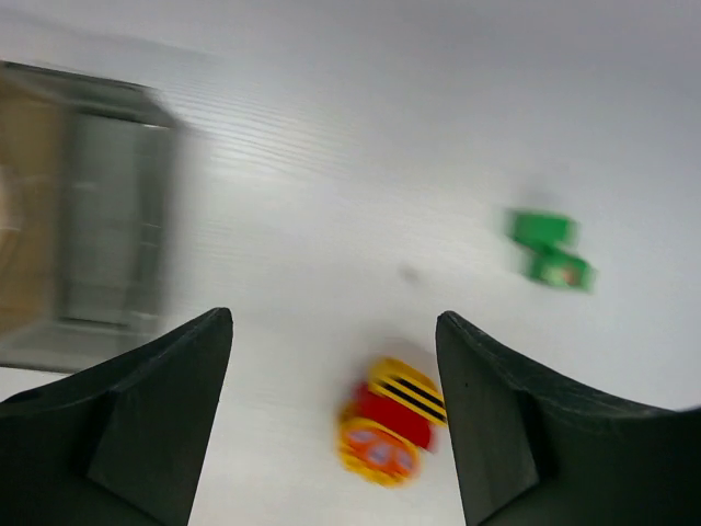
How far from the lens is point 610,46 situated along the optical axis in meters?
0.301

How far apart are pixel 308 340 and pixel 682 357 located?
30.2cm

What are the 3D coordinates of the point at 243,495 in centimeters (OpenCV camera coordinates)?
(-7.8, 17.2, 32.3)

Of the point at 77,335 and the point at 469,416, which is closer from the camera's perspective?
the point at 469,416

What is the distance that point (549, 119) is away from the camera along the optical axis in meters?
0.305

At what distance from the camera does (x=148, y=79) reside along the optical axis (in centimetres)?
27.6

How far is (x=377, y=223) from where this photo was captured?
304 mm

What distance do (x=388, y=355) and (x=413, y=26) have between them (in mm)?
231

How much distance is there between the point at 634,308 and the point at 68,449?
1.245ft

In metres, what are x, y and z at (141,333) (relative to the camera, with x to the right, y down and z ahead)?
(-0.143, 0.045, 0.297)

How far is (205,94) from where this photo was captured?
28.1 cm

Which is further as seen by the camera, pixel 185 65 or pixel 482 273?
pixel 482 273

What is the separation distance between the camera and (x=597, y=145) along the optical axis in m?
0.311

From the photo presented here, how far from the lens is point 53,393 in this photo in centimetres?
7.6

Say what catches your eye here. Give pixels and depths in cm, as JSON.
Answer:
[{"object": "containers", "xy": [100, 252], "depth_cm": 28.7}]

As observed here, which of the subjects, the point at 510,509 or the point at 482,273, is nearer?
the point at 510,509

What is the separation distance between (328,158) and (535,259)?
166mm

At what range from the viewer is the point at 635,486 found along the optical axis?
5.0 centimetres
